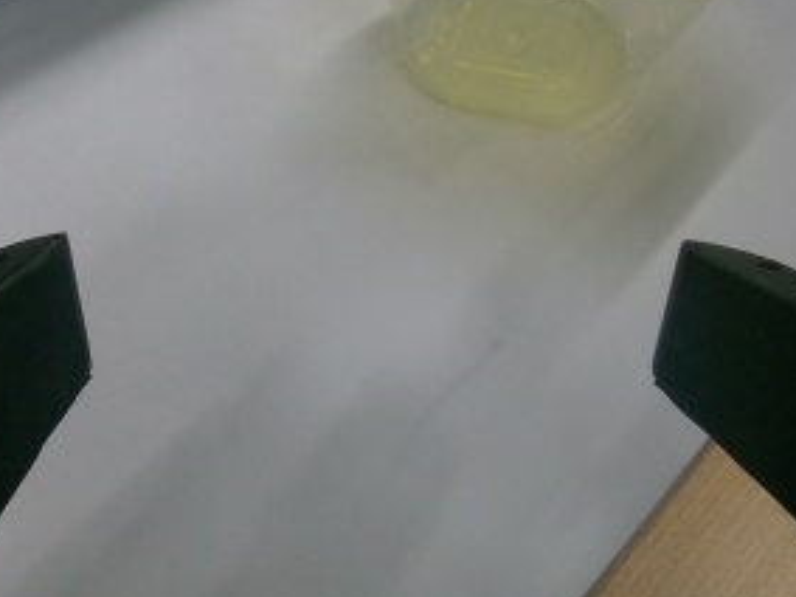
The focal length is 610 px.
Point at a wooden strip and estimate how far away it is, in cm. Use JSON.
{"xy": [721, 556], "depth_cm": 11.8}
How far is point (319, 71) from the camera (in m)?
0.183
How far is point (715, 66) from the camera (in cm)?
18.9
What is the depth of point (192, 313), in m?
0.141
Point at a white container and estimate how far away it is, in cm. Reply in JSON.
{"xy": [538, 26], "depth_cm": 19.5}
